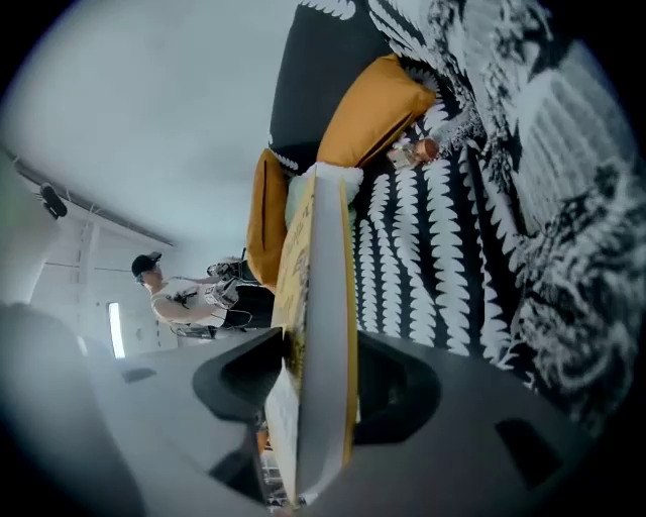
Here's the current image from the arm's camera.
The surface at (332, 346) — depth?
The camera is 2.9 inches from the surface at (332, 346).
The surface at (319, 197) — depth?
The camera is 4.5 inches from the surface at (319, 197).
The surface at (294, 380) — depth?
The camera is 2.7 inches from the surface at (294, 380).
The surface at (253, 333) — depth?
The camera is 3.1 inches from the surface at (253, 333).
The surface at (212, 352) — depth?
The camera is 2.0 inches from the surface at (212, 352).
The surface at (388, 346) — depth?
The camera is 2.5 inches from the surface at (388, 346).
